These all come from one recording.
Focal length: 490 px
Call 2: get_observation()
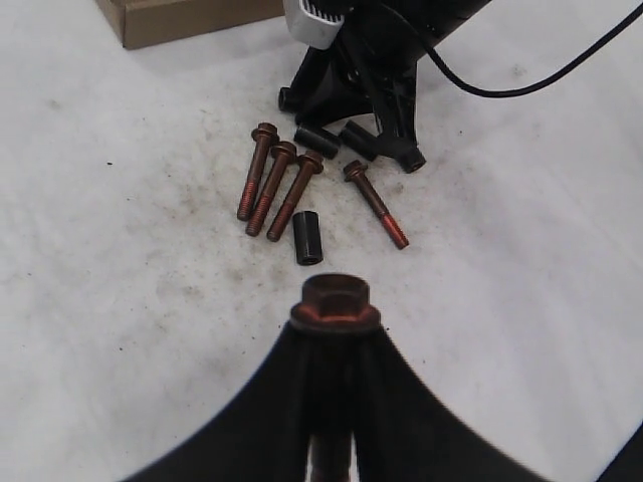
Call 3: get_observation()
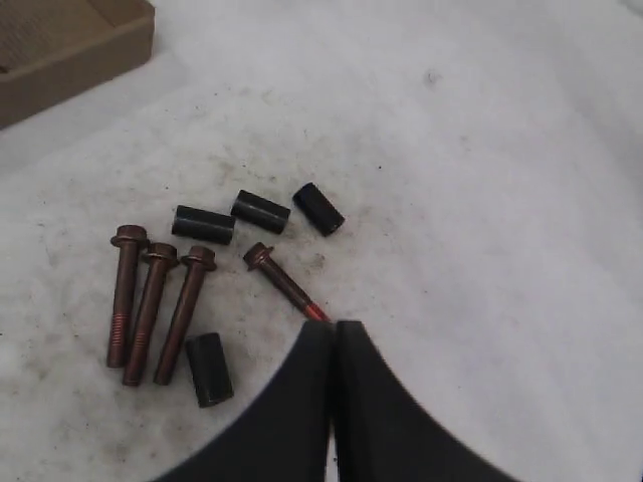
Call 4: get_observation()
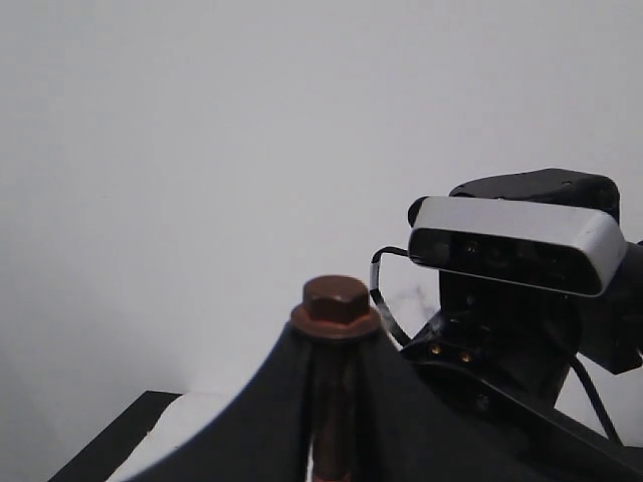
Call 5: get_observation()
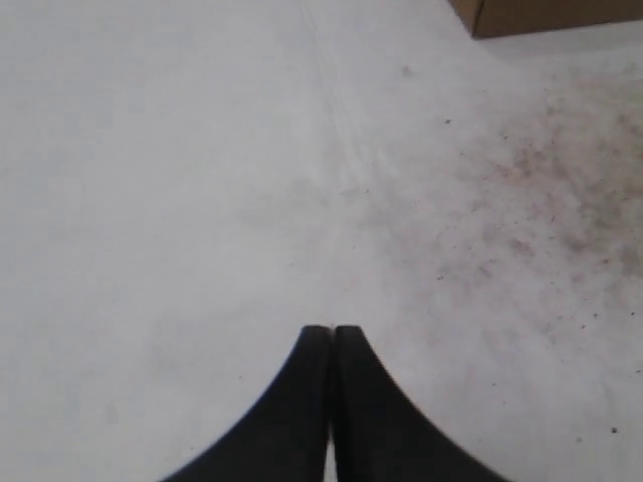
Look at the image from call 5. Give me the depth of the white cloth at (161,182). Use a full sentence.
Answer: The white cloth at (161,182) lies at roughly 291 mm from the camera.
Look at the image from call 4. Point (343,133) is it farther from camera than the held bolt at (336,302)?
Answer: yes
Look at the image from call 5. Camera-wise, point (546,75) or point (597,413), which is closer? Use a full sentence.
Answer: For point (546,75) versus point (597,413), closer to the camera is point (597,413).
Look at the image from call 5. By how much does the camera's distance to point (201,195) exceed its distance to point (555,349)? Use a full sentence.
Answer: Measured from the camera, point (201,195) sits behind point (555,349) by 53 mm.
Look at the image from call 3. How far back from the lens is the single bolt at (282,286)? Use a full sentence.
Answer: Measured from the camera, the single bolt at (282,286) is 290 mm away.
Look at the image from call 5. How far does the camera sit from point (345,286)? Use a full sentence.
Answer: The camera's distance to point (345,286) comes out to 251 mm.
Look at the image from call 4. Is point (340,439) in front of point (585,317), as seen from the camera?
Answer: yes
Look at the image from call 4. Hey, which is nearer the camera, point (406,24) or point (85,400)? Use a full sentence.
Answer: Out of point (406,24) and point (85,400), closest to the camera is point (406,24).
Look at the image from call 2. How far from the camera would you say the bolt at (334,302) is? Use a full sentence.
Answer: Measured from the camera, the bolt at (334,302) is 105 mm away.
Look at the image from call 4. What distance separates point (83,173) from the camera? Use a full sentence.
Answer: Relative to the camera, point (83,173) sits at a depth of 674 mm.
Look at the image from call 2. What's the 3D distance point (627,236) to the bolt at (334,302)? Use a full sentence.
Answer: The distance from point (627,236) to the bolt at (334,302) is 434 mm.
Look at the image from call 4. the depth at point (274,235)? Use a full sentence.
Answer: From where the picture was taken, point (274,235) is about 636 mm away.
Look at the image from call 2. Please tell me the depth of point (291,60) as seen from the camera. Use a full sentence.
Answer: Measured from the camera, point (291,60) is 409 mm away.
